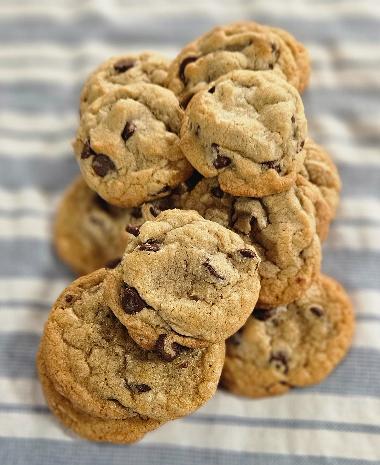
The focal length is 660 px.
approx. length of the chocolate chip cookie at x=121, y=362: 7 centimetres
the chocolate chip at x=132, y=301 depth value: 26 centimetres
